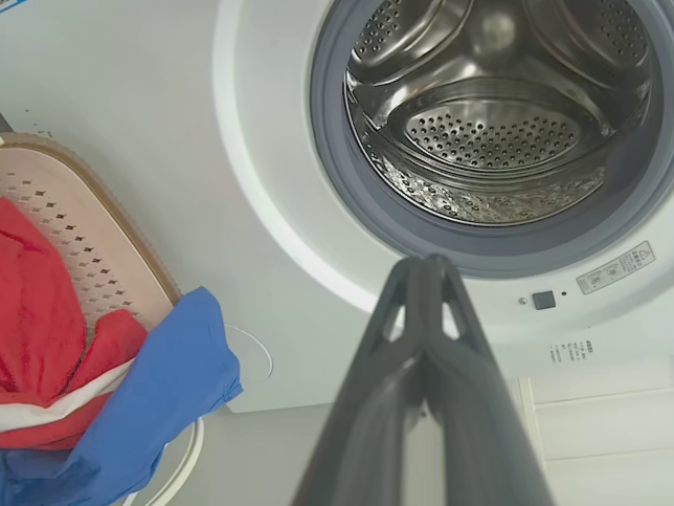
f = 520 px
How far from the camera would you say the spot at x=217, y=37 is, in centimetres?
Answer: 44.7
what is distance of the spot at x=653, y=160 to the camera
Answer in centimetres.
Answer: 41.0
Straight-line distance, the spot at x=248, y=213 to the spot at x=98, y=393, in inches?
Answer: 8.0
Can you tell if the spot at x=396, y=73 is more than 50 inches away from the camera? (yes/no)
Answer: No
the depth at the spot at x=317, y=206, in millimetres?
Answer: 537
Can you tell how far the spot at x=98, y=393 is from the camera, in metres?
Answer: 0.469
